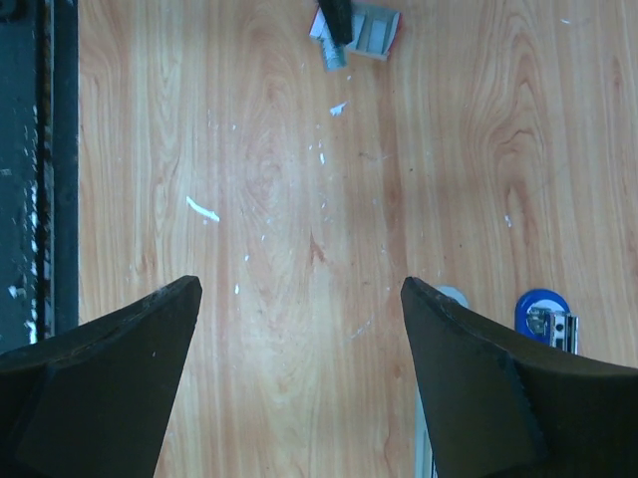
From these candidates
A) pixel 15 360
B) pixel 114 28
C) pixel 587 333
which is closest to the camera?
pixel 15 360

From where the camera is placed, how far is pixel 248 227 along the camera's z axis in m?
0.315

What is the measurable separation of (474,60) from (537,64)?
0.049 metres

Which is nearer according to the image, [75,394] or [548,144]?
[75,394]

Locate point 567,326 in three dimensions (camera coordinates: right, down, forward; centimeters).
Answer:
(17.0, 6.1, 26.0)

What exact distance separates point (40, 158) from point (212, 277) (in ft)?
0.636

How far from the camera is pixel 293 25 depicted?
1.062 ft

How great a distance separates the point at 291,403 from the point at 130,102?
28.6cm

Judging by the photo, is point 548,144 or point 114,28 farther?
point 114,28

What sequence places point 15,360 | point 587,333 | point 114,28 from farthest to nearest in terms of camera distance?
point 114,28 → point 587,333 → point 15,360

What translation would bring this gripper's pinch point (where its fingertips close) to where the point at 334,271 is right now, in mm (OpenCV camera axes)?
(21, 8, 157)

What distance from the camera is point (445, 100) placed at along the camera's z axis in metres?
0.308

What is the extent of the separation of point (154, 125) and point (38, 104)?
11.3cm

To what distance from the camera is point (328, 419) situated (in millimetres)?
299

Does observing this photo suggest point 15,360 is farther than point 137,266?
No

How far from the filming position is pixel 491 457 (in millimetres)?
77

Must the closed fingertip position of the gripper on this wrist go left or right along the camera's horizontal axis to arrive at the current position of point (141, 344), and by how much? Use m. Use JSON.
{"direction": "left", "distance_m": 0.040}

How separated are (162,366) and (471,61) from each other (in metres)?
0.313

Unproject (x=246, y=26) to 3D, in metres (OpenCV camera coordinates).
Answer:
(-0.059, -0.179, 0.327)

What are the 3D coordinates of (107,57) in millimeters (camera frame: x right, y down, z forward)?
(-183, -157, 337)

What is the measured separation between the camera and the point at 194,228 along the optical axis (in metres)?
0.319

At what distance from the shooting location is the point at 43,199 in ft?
1.128

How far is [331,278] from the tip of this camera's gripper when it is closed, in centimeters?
15.9

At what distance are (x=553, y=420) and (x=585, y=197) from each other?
0.972ft

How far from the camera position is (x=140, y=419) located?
101 mm

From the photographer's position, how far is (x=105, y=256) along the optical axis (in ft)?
1.063

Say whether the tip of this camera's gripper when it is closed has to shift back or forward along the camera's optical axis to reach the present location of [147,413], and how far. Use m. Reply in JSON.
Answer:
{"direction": "back", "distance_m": 0.044}
